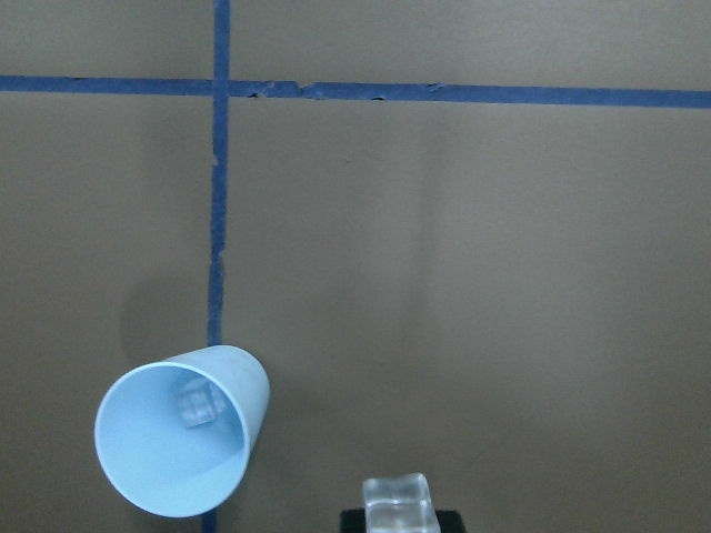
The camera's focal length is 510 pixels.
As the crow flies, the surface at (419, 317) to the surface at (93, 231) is 215mm.
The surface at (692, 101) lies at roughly 292mm from the camera.
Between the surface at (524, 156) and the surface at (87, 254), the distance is 281mm.
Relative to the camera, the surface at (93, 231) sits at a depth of 331mm.
